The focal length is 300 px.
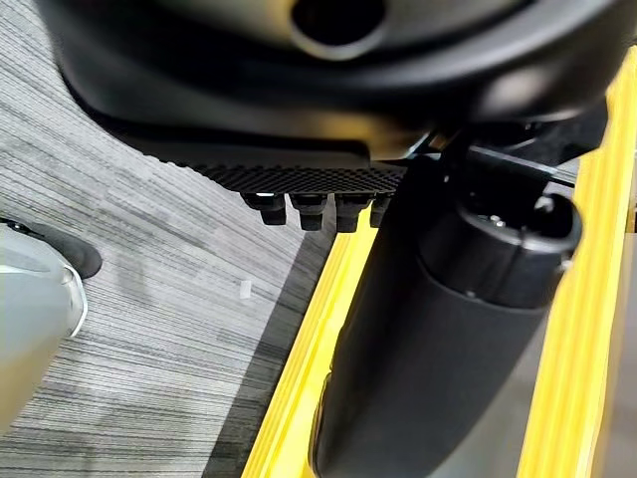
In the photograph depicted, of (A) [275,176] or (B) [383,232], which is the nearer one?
(B) [383,232]

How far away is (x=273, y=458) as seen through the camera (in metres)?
0.52

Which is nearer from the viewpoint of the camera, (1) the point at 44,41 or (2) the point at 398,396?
(2) the point at 398,396

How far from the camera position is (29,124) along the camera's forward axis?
44.3cm

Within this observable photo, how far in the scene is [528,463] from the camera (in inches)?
12.29

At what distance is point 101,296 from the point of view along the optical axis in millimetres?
515

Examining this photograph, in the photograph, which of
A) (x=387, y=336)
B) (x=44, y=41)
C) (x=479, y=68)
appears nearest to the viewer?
(x=479, y=68)

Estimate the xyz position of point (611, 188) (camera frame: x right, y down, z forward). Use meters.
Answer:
(0.333, -0.077, 0.359)

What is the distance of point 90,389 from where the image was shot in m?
0.51

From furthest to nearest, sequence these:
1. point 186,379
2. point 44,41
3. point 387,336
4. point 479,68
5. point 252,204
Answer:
point 186,379 > point 44,41 > point 252,204 > point 387,336 > point 479,68

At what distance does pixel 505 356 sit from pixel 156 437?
72.7 centimetres

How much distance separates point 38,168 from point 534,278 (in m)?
0.64

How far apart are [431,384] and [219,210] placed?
63.8 cm

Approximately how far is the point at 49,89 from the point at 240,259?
0.41 meters

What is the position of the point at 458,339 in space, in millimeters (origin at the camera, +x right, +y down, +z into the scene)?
(26, 18, 63)

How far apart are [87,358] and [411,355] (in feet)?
2.08

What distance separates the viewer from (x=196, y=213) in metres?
0.61

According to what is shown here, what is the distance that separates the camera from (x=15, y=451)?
44.8cm

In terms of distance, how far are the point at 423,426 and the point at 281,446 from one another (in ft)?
1.78

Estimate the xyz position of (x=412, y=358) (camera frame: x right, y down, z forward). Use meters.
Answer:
(0.018, 0.023, 0.067)

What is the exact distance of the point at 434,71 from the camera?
0.142 feet

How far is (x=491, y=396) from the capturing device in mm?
70

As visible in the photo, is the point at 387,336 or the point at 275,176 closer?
the point at 387,336
